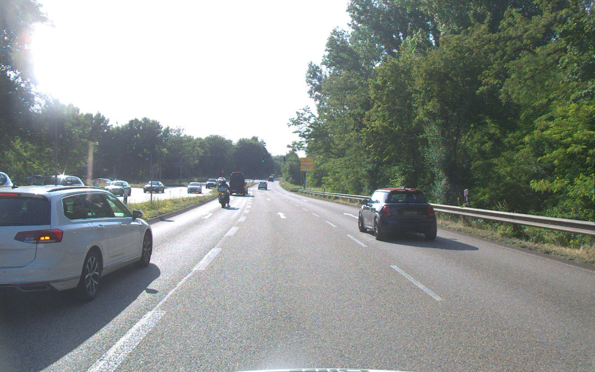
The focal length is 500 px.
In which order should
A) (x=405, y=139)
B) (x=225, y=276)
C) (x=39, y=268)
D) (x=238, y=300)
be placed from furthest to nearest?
(x=405, y=139) → (x=225, y=276) → (x=238, y=300) → (x=39, y=268)

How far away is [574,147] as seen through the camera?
76.2ft

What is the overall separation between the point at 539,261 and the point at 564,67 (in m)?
4.53

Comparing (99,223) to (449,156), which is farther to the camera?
(449,156)

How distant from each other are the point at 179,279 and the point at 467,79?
20.4 meters

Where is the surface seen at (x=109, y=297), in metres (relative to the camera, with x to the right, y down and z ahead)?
(-2.63, 1.49, 6.82)

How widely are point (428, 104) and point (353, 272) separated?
18098 mm

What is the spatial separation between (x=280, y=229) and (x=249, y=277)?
9067 millimetres

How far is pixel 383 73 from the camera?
34.2 metres

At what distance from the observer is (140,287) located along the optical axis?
7.59 metres

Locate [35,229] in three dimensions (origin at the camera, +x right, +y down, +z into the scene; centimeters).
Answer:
(-287, 48, 538)

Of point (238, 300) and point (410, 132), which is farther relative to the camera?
point (410, 132)

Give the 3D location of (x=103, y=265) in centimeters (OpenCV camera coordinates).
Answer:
(-278, 110, 698)

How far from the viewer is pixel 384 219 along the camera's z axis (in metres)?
13.5

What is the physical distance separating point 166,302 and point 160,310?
0.44 metres

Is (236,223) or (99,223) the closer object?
(99,223)

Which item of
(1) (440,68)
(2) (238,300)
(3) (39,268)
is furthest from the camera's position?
(1) (440,68)

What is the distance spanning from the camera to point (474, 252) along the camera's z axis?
11624mm

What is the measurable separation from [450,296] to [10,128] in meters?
39.7

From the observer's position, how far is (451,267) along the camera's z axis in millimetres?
9490

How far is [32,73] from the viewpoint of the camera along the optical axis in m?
37.6

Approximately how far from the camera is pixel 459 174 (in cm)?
2516

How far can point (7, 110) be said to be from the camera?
3318 cm
